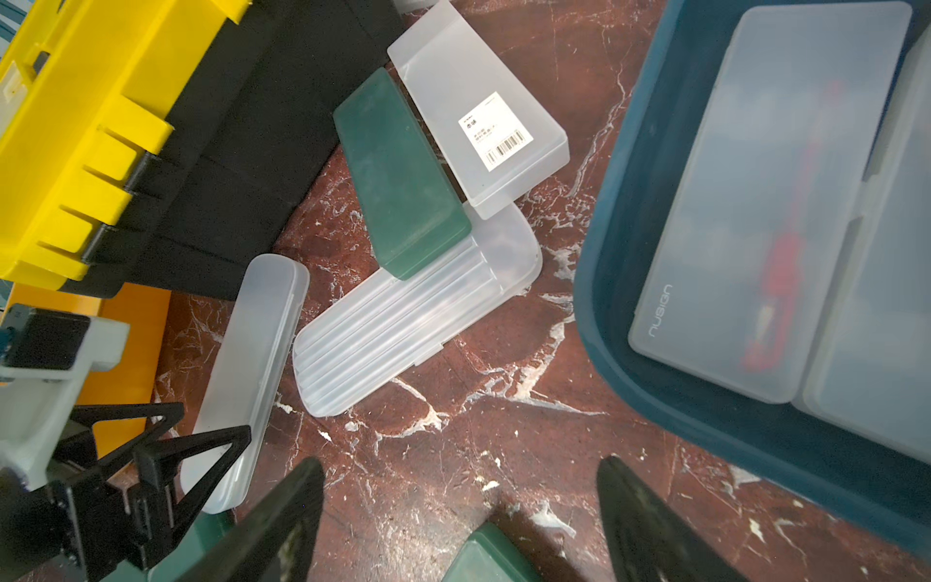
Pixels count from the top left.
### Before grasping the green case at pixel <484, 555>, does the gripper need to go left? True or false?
false

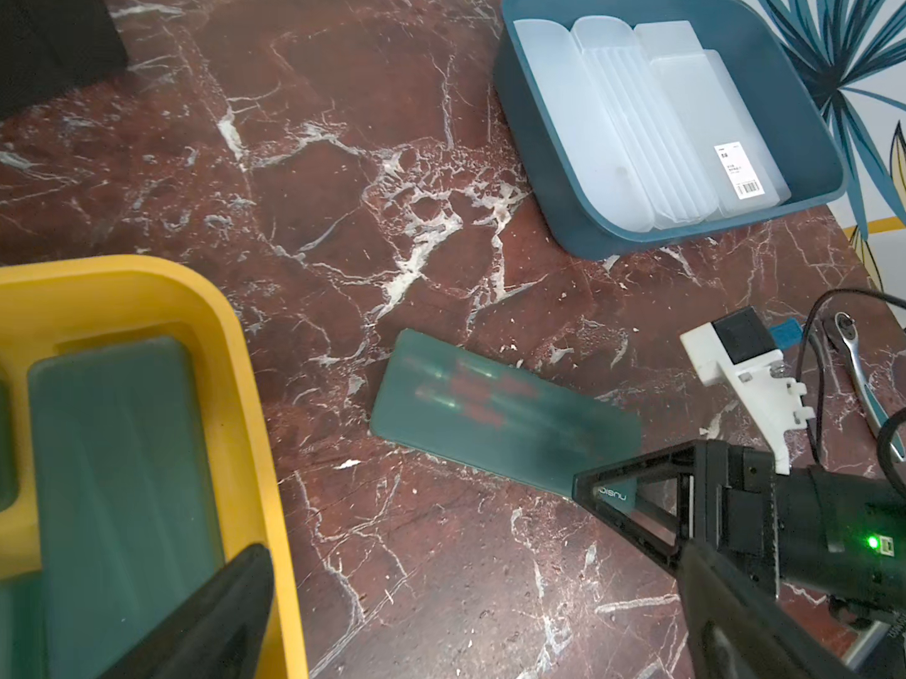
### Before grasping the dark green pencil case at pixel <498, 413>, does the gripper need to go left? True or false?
false

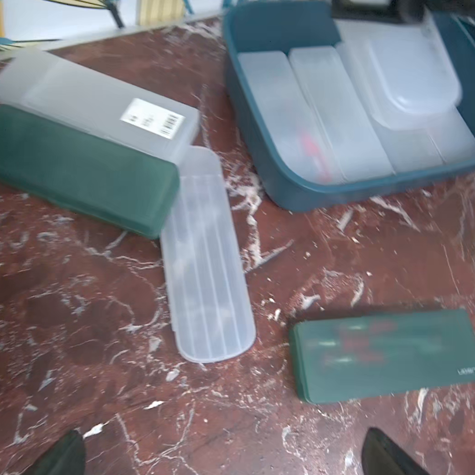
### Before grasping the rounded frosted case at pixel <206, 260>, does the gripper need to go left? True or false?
true

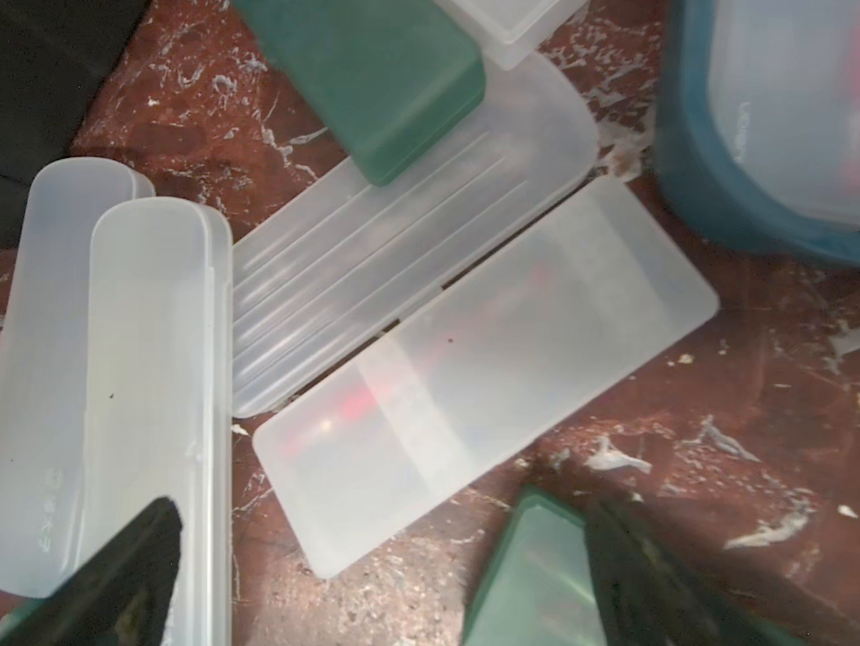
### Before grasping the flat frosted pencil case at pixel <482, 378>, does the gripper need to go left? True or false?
false

